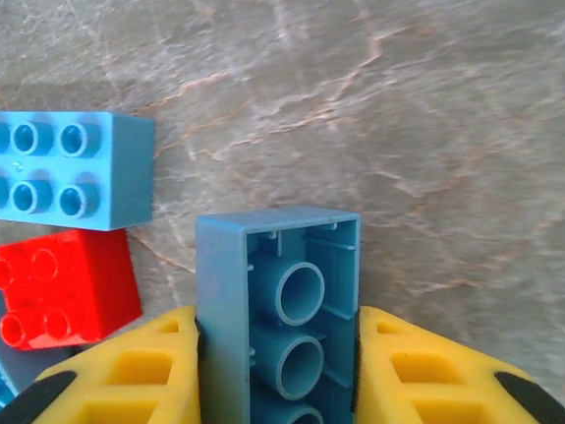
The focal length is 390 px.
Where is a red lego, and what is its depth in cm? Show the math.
Pixel: (58, 301)
Edge pixels: (53, 234), (75, 345)
Size in the image = sqrt((75 - 53)^2 + (345 - 234)^2) = 113 px
Physical size ≈ 3.1 cm
Depth = focal length * physical size / size in the image = 390 * 3.1 / 113 = 10.7 cm
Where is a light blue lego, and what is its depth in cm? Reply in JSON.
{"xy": [277, 277], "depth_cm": 7.4}
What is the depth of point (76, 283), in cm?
10.5
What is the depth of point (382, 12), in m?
0.098
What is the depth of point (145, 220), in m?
0.116
